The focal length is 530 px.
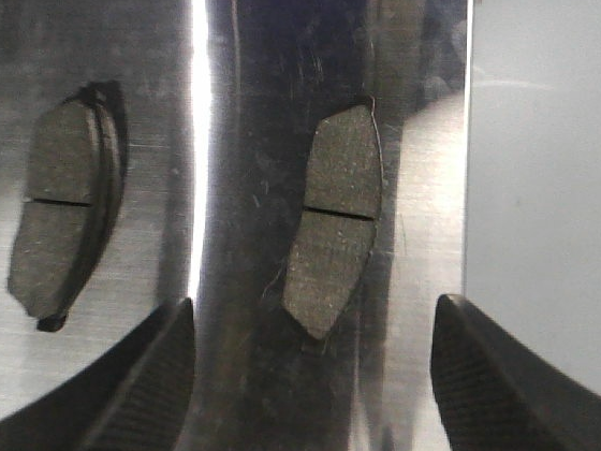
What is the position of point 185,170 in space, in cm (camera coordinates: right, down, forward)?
(-5.4, -2.6, 25.2)

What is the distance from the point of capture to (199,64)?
9.92 inches

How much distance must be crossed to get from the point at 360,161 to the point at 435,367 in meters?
0.125

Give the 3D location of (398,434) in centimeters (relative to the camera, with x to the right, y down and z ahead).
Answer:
(4.2, 8.9, 23.0)

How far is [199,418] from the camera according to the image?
24.5 cm

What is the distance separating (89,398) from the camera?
77 millimetres

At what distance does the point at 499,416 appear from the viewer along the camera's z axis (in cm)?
7.9

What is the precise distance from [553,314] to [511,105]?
0.363 m

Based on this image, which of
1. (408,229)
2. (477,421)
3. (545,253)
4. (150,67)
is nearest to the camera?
(477,421)

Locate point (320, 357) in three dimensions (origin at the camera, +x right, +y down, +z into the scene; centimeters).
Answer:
(0.9, 5.8, 23.6)

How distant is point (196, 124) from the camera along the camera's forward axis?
0.251 meters

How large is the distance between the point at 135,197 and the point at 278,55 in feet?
0.312

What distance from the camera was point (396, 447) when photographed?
0.230m

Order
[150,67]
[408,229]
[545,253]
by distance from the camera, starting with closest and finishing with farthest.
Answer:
[408,229]
[150,67]
[545,253]

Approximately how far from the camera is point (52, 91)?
0.858ft

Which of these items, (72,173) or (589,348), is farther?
(589,348)

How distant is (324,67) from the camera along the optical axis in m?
0.243

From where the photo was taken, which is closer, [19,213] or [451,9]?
[451,9]

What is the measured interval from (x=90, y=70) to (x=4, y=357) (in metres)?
0.143

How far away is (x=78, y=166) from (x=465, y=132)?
0.574 ft

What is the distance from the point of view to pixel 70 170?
246mm

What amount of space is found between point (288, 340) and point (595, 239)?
0.825m

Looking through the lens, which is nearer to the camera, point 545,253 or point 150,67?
point 150,67
